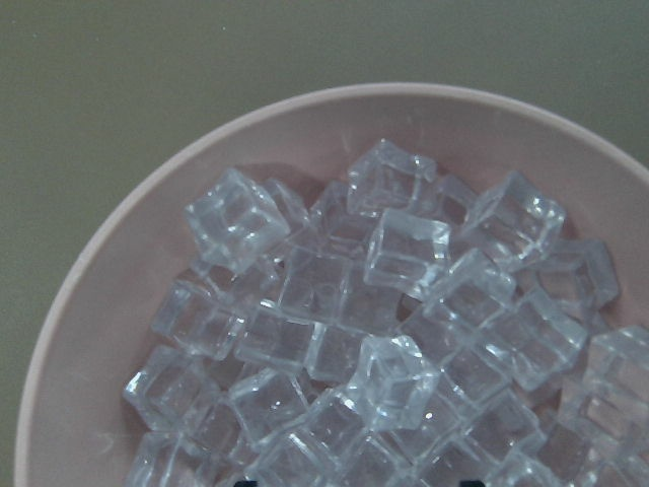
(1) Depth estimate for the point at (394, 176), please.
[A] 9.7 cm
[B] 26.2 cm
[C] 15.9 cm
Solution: C
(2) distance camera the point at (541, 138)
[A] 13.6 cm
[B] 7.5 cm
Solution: A
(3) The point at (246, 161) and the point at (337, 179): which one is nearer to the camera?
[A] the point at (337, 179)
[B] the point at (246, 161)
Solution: B
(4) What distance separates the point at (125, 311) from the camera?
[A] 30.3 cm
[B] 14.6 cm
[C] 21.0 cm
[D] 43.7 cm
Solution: B
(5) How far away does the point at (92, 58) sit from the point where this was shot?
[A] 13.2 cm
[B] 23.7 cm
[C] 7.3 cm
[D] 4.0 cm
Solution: B
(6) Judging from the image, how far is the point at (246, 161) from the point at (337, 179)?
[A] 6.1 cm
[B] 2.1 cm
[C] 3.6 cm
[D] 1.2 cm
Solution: C
